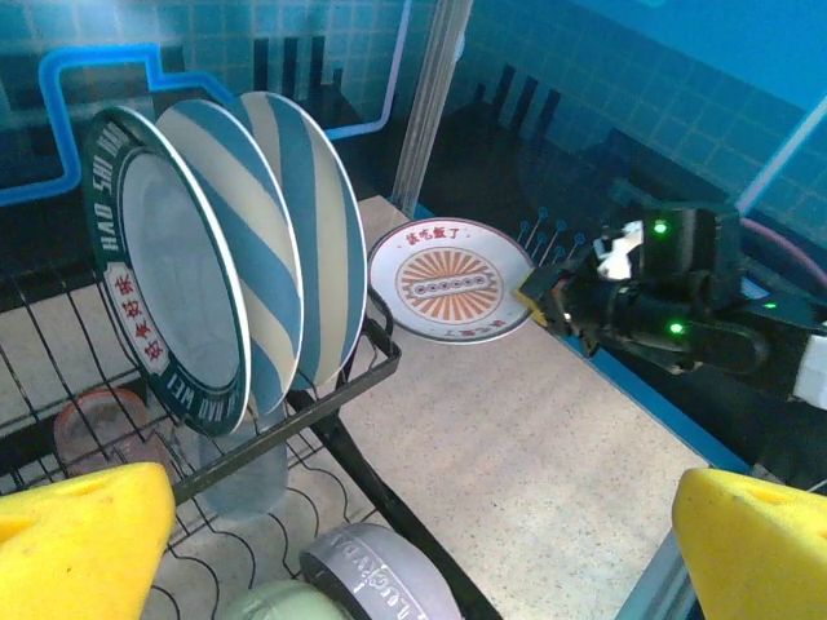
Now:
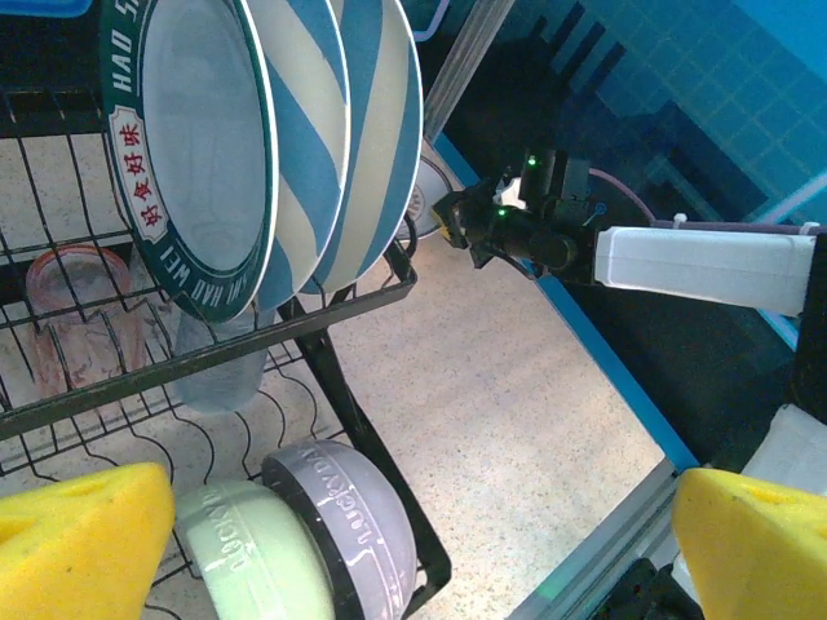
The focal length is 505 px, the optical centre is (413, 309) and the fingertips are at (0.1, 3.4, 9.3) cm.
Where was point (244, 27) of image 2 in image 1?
[186, 183]
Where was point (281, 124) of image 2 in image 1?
[244, 250]
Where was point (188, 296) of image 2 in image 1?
[191, 417]
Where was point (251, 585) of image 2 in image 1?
out of view
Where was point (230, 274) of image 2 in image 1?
[227, 388]
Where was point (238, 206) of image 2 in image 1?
[225, 325]
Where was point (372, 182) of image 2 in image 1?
[334, 279]
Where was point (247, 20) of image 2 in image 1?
[187, 178]
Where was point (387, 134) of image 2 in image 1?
[336, 239]
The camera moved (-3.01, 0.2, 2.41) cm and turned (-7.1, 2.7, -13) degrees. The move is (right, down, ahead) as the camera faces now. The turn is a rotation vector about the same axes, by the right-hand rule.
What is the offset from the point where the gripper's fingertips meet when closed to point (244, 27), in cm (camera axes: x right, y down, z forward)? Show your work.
Match in image 1: (186, 183)
Lens distortion: small
With the camera's turn undone = (186, 183) rotated by (7.1, -2.7, 13) degrees = (190, 56)
Parallax in x = 190 - 244 = -54 px
Pixels from centre = 190 - 413 = -223 px
Depth = (focal length * move right - pixels from centre * move ahead) / parallax = (505 * (-3.01) - (-223) * 2.41) / (-54) = (-1520.05 - (-537.43)) / (-54) = -982.62 / (-54) = 18.2 cm
Right of the camera: about -6.2 cm
Down from the camera: about -10.3 cm
Offset = (right, down, depth) - fingertips = (-6.2, -10.3, 18.2) - (0.1, 3.4, 9.3) = (-6.3, -13.7, 8.9) cm
Between the fingers? no
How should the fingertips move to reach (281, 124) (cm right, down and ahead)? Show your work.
Match in image 1: (244, 250)
Lens distortion: small
With the camera's turn undone = (244, 250) rotated by (7.1, -2.7, 13) degrees = (238, 143)
Parallax in x = 238 - 281 = -43 px
Pixels from centre = 238 - 413 = -175 px
Depth = (focal length * move right - pixels from centre * move ahead) / parallax = (505 * (-3.01) - (-175) * 2.41) / (-43) = (-1520.05 - (-421.75)) / (-43) = -1098.3 / (-43) = 25.5 cm
Right of the camera = (x - centre x) * depth / focal length = (281 - 413) * 25.5 / 505 = -6.7 cm
Down from the camera = (y - centre y) * depth / focal length = (124 - 309) * 25.5 / 505 = -9.3 cm
Offset = (right, down, depth) - fingertips = (-6.7, -9.3, 25.5) - (0.1, 3.4, 9.3) = (-6.8, -12.7, 16.2) cm
Between the fingers? no
